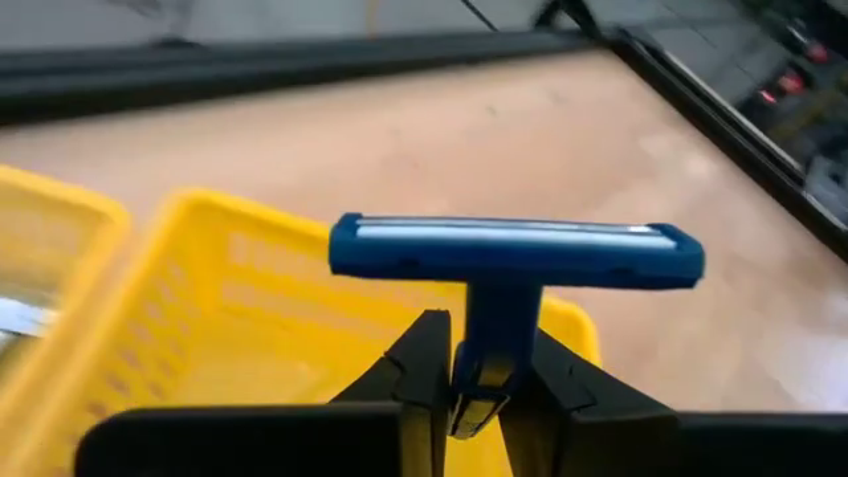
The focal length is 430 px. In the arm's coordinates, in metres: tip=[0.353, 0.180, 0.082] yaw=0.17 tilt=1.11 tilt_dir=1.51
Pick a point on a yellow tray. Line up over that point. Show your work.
Yellow tray: pixel (239, 318)
Where the gripper would land: (364, 419)
Gap right in the picture ≈ -0.056 m
Gap up in the picture ≈ 0.030 m
Picture right, in the arm's axes = (cos(yaw), sin(yaw)) = (cos(0.17), sin(0.17)) = (0.986, 0.169)
Picture up, in the arm's axes = (-sin(yaw), cos(yaw)) = (-0.169, 0.986)
Move = gap right × picture right + gap up × picture up = -0.056 × (0.986, 0.169) + 0.030 × (-0.169, 0.986) = (-0.060, 0.020) m
Goal = tip + move = (0.353, 0.180) + (-0.060, 0.020) = (0.293, 0.200) m
Distance to move = √((-0.060)² + 0.020²) = 0.063 m
Lined up before moving (within 0.02 m)? 0.063 ≥ 0.02, so no
